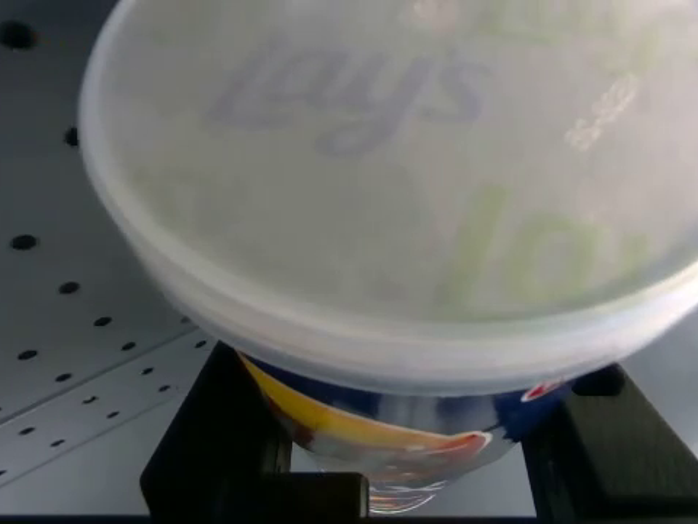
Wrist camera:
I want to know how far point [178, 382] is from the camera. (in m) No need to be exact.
Approx. 0.24 m.
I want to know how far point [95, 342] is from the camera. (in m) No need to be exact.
Approx. 0.19 m.
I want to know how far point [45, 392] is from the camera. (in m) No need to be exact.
Approx. 0.20 m.
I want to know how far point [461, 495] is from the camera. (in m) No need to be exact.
Approx. 0.22 m.
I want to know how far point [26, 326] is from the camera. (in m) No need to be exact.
Approx. 0.16 m.
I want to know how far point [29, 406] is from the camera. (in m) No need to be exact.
Approx. 0.20 m.
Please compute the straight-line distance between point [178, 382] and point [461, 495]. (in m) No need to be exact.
Approx. 0.15 m.
